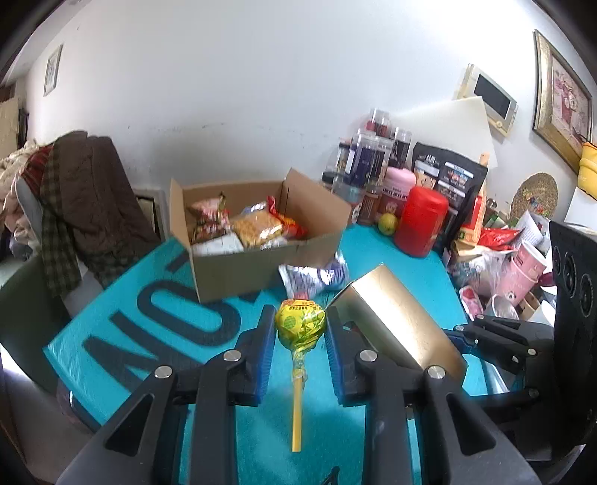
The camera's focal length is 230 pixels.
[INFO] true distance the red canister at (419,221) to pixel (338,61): 50.7 cm
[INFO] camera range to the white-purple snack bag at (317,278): 32.7 cm
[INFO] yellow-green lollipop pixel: (299,324)
